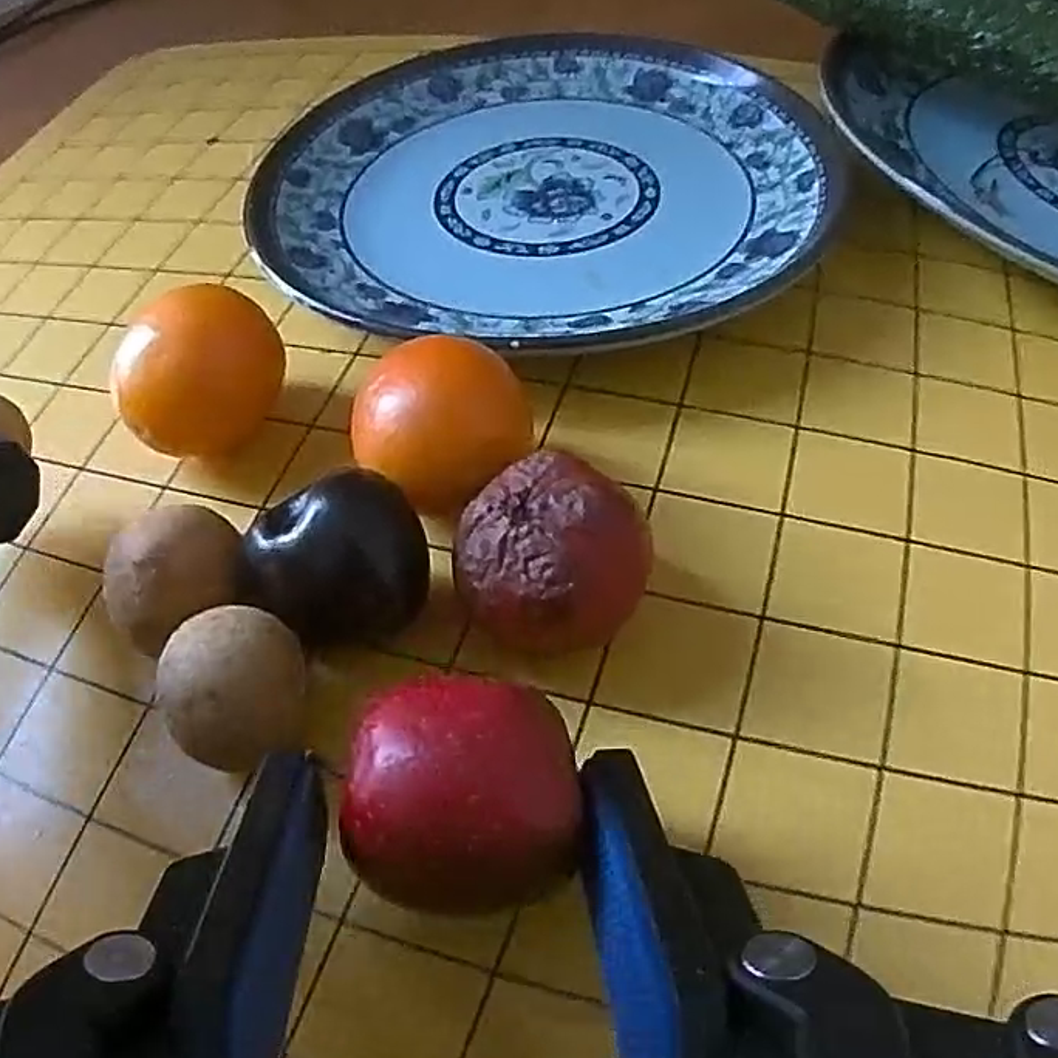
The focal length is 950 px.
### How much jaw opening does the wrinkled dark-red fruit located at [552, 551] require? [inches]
The wrinkled dark-red fruit located at [552, 551] is roughly 1.1 inches across.

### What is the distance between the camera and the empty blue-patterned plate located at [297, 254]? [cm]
Measured from the camera, the empty blue-patterned plate located at [297, 254] is 21.1 centimetres away.

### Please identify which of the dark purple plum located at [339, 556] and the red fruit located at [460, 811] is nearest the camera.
For the dark purple plum located at [339, 556] versus the red fruit located at [460, 811], closer to the camera is the red fruit.

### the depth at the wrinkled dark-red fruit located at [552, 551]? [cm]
The depth of the wrinkled dark-red fruit located at [552, 551] is 13.1 centimetres.

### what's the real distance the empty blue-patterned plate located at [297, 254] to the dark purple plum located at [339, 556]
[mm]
Measured point to point, the empty blue-patterned plate located at [297, 254] and the dark purple plum located at [339, 556] are 102 millimetres apart.

